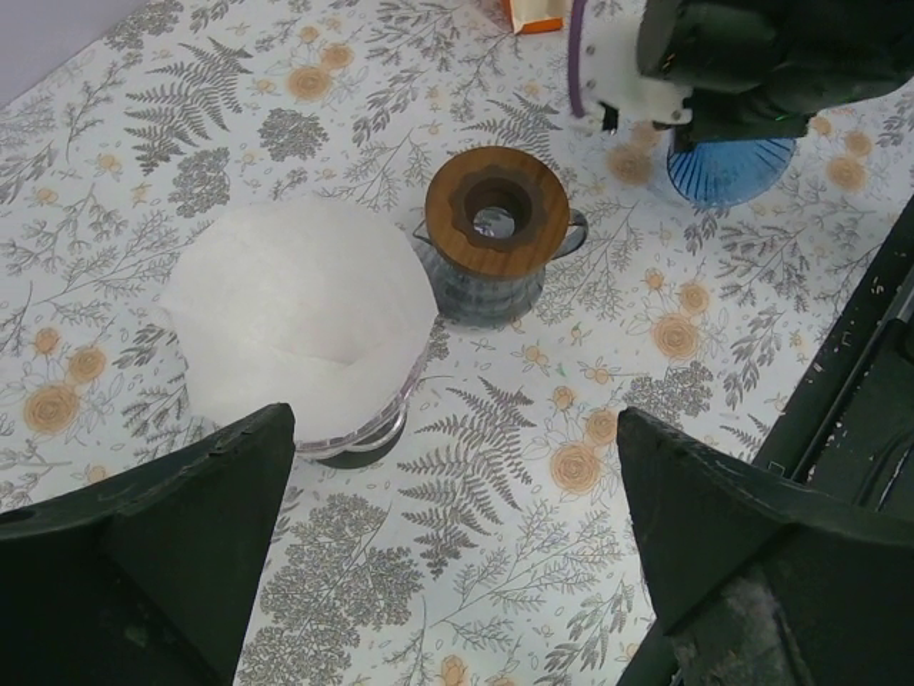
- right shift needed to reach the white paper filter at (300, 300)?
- no
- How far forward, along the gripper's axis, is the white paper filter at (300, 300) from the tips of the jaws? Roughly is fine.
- roughly 4 inches
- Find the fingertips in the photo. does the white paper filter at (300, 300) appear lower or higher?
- higher
